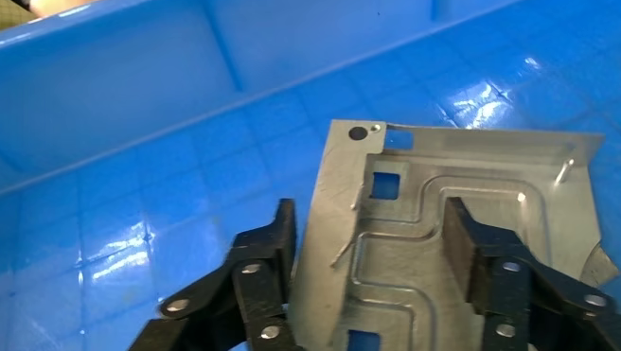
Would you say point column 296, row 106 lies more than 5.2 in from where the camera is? Yep.
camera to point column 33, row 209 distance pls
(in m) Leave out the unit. 0.245
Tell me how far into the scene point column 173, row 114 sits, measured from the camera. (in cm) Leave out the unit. 25.3
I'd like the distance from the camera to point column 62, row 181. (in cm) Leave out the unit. 25.4
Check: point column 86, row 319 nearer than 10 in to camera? Yep.
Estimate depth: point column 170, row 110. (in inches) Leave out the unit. 9.9
